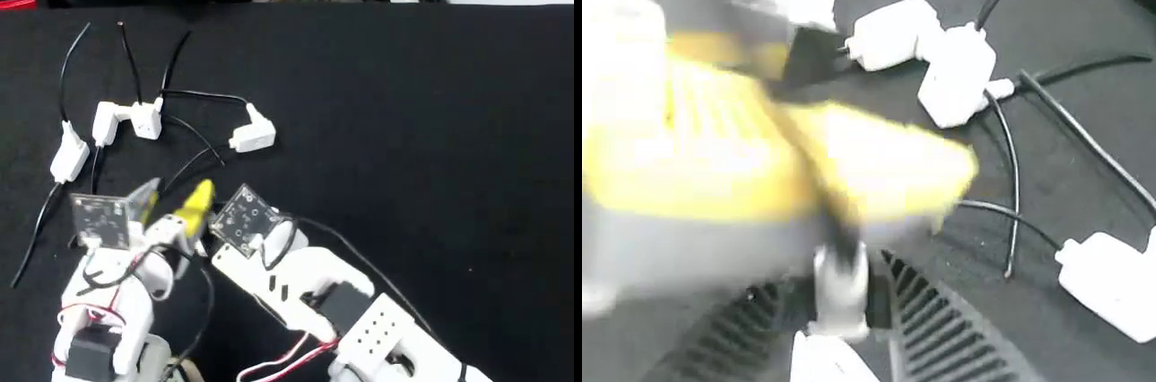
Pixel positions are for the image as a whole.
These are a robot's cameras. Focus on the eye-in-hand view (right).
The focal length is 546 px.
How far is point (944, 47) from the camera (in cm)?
30.7
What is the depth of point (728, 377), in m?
0.088
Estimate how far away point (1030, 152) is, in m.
0.317
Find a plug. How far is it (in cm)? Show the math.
Location: (1121, 282)
Opposite edges: (1107, 234), (1143, 342)
Apparent size = sqrt((1143 - 1107)^2 + (342 - 234)^2) = 114 px
Physical size ≈ 5.1 cm
Depth = focal length * physical size / apparent size = 546 * 5.1 / 114 = 24.4 cm
